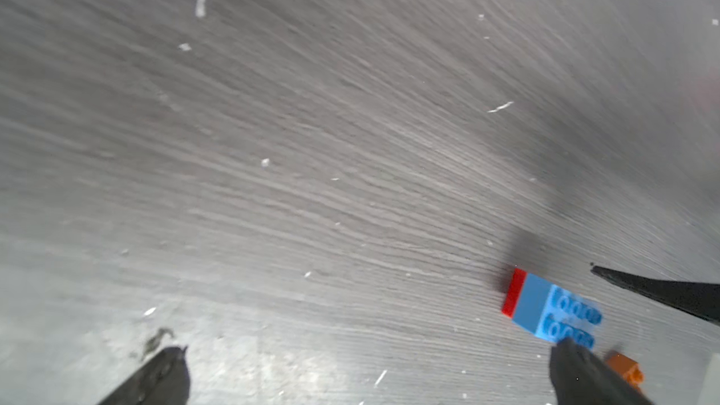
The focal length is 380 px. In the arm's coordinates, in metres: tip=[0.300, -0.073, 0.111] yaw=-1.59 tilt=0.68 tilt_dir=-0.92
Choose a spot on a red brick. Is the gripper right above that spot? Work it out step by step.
Red brick: at (514, 292)
Spot straight below the gripper: (256, 259)
Error right in the picture ~ 0.174 m
Error up in the picture ~ -0.051 m
Picture right, in the arm's axes = (cos(yaw), sin(yaw)) = (cos(-1.59), sin(-1.59)) = (-0.019, -1.000)
Picture up, in the arm's axes = (-sin(yaw), cos(yaw)) = (1.000, -0.019)
Move = error right * picture right + error up * picture up = 0.174 * (-0.019, -1.000) + (-0.051) * (1.000, -0.019) = (-0.054, -0.173) m
New position = tip + move = (0.300, -0.073) + (-0.054, -0.173) = (0.246, -0.246) m
Distance to move = sqrt((-0.054)**2 + (-0.173)**2) = 0.181 m
Lined up (within 0.02 m)? 0.181 >= 0.02, so no
